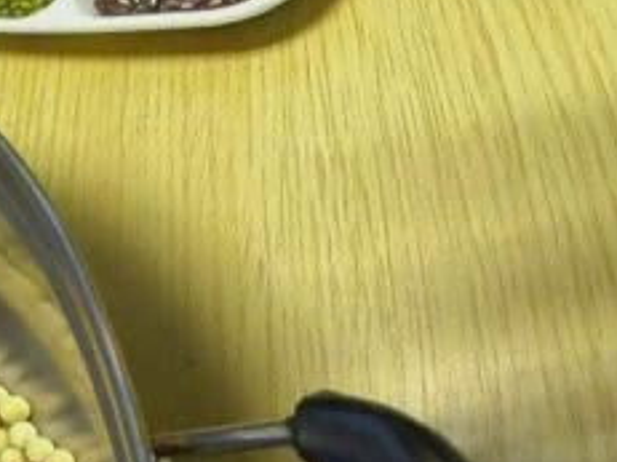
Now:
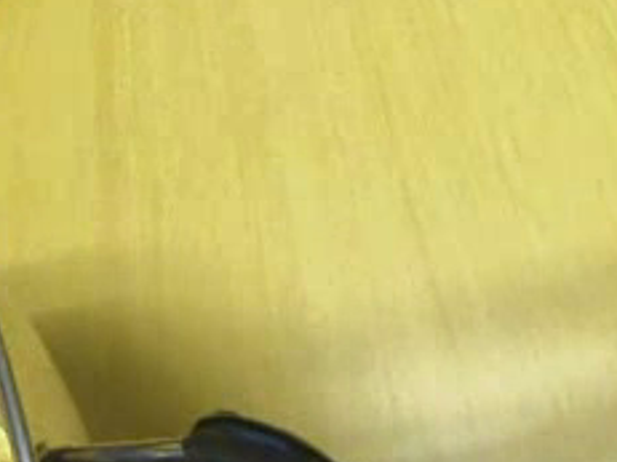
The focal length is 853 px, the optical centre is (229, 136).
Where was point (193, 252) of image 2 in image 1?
out of view
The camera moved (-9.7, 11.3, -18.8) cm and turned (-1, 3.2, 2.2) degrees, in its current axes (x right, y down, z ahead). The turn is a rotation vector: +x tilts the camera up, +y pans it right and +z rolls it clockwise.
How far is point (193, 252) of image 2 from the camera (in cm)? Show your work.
Same point in image 1: out of view, so can't triangulate
Depth ≈ 34.2 cm
